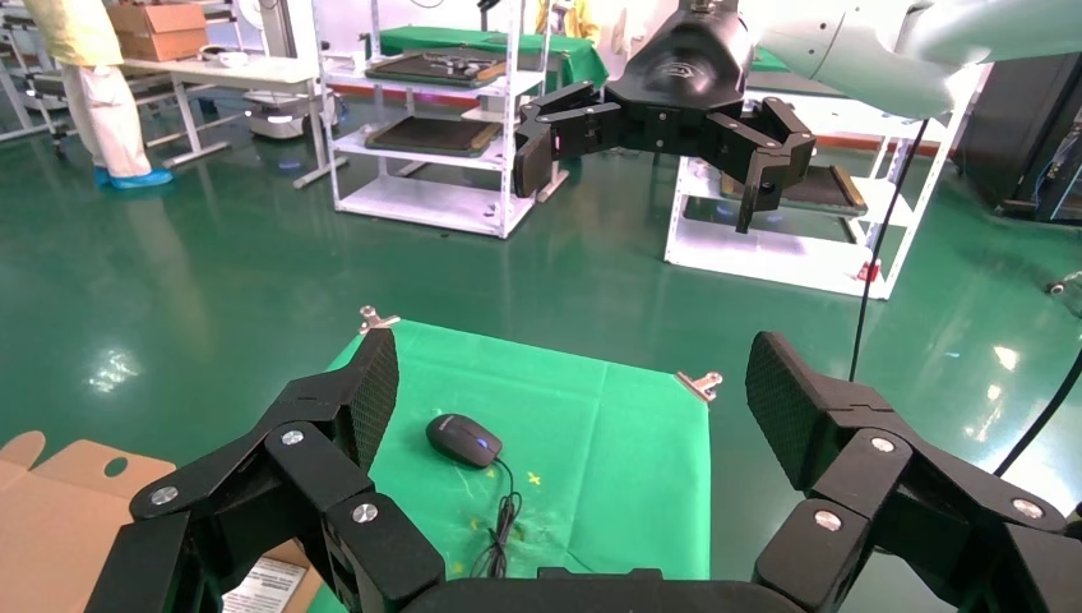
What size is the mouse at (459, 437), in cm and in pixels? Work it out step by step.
Physical size ~ 9.6 cm
Opposite edges: (433, 420), (492, 460)
Size in pixels = sqrt((492 - 433)**2 + (460 - 420)**2) = 71 px
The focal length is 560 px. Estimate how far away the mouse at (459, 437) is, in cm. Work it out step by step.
Depth = focal length * physical size / size in pixels = 560 * 9.6 / 71 = 75.7 cm
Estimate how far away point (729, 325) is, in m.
2.13
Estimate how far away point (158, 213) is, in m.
2.68
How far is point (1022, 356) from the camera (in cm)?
195.4
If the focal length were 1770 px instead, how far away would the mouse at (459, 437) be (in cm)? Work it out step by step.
Depth = focal length * physical size / size in pixels = 1770 * 9.6 / 71 = 239.3 cm
